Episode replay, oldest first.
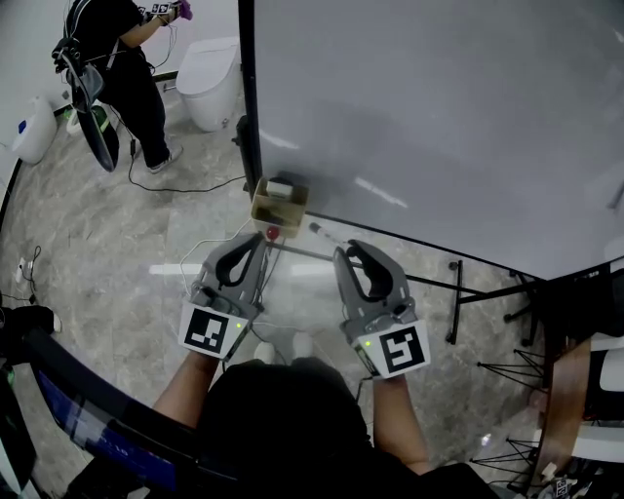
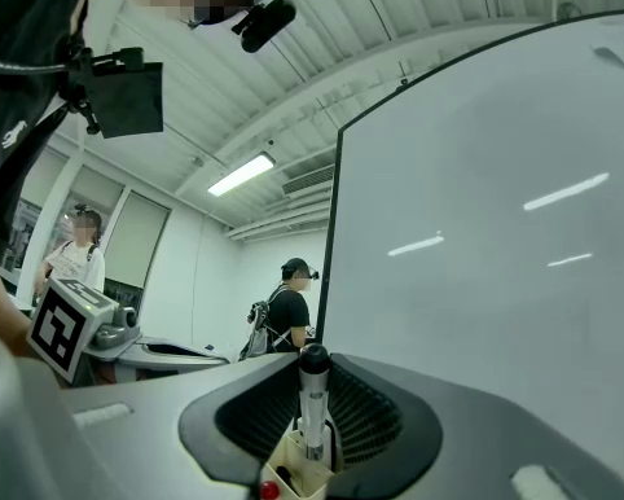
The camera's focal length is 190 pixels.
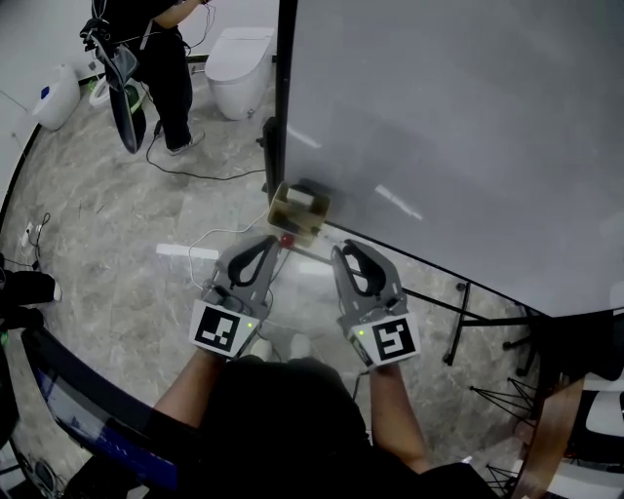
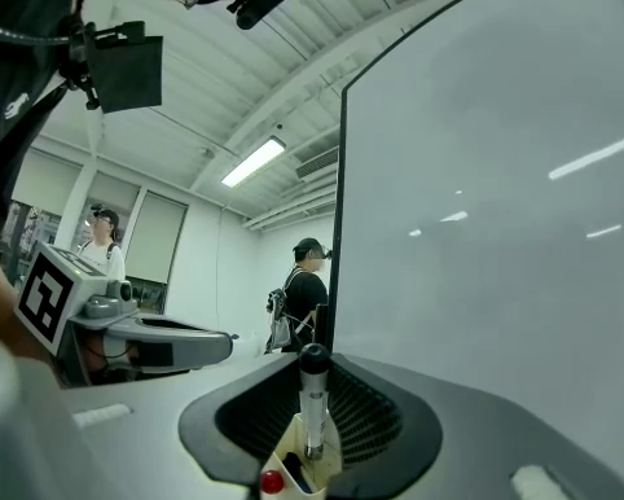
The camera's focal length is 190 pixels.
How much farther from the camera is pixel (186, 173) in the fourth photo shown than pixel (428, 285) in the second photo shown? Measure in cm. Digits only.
251
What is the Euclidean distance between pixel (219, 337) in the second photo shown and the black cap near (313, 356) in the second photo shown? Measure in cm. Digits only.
409
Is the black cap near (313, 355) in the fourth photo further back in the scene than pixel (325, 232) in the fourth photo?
No
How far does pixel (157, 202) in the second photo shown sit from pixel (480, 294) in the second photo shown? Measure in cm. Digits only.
409
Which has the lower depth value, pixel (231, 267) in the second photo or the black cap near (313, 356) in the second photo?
black cap near (313, 356) in the second photo
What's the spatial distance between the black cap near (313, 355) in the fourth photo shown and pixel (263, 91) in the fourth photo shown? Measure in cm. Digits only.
215
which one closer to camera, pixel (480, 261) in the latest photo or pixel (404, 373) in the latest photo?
pixel (404, 373) in the latest photo
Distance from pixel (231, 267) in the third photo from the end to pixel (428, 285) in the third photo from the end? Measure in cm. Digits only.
405
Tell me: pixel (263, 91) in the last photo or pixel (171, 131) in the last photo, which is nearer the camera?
pixel (263, 91) in the last photo
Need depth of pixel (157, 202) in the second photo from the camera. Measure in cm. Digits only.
289
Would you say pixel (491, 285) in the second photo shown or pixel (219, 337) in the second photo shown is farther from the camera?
pixel (219, 337) in the second photo shown
